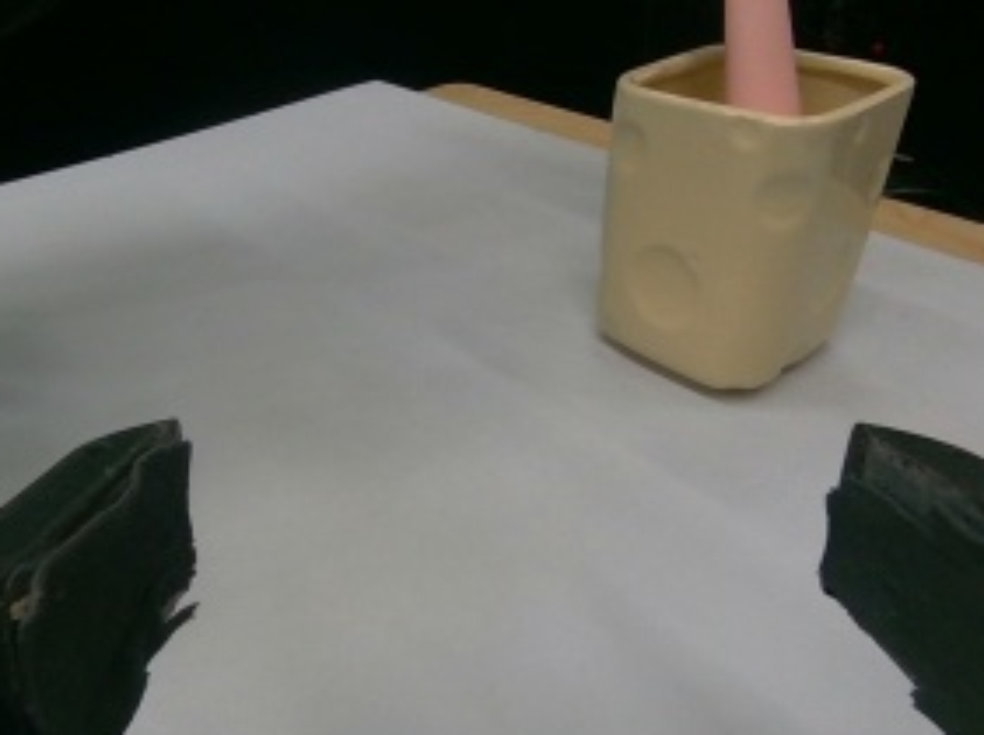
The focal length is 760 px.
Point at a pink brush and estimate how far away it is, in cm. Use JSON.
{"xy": [747, 82], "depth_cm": 27.3}
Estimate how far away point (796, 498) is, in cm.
25.5
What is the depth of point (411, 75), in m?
0.837
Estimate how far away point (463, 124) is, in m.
0.572
